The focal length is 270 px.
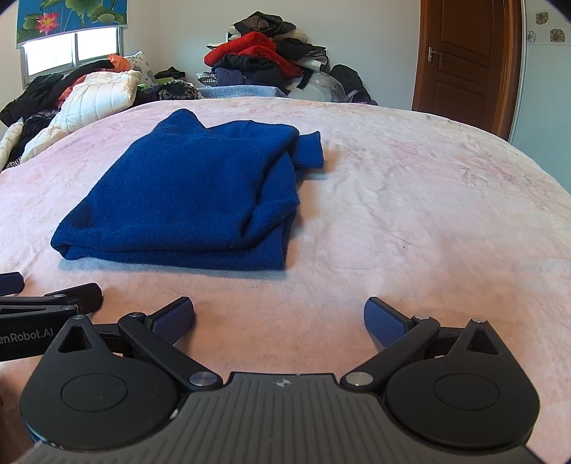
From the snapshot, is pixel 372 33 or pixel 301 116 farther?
pixel 372 33

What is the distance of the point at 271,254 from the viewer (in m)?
0.167

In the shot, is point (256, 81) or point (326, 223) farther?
point (256, 81)

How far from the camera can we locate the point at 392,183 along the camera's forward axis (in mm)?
272

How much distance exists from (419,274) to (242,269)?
121mm

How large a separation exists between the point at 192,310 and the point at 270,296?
45mm

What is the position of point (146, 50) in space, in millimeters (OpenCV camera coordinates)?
(-1442, -1986, 2015)

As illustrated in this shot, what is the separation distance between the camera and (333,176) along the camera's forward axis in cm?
27.9

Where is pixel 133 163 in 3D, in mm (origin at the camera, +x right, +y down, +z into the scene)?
(-139, -70, 212)

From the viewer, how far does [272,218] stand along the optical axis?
7.08 inches

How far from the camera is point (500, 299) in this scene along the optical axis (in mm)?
141

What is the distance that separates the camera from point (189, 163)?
210 mm

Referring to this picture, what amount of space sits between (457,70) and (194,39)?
98.96 inches

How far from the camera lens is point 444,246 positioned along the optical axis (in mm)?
188

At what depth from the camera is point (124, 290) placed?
0.482ft

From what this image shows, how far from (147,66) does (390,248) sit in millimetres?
2644

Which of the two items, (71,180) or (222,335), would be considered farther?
(71,180)

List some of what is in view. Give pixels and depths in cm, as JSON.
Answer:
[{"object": "sleeve cuff", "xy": [310, 153], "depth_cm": 28.2}]
